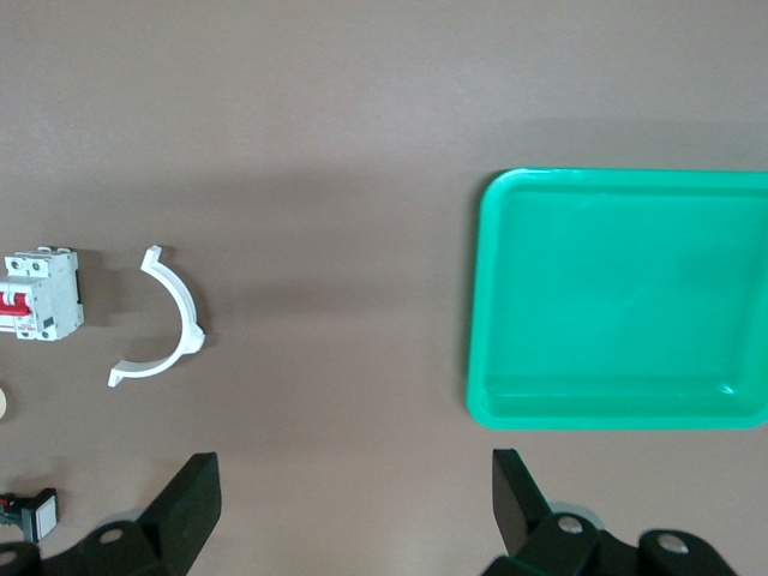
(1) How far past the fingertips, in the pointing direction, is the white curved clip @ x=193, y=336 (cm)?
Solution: ~29.2cm
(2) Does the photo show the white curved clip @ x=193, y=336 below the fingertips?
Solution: no
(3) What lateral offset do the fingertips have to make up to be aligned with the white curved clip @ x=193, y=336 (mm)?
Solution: 176mm left
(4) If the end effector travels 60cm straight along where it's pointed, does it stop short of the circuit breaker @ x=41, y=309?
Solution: no
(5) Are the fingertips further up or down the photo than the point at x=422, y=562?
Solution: up
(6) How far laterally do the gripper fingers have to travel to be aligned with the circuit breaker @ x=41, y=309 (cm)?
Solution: 28.4cm left
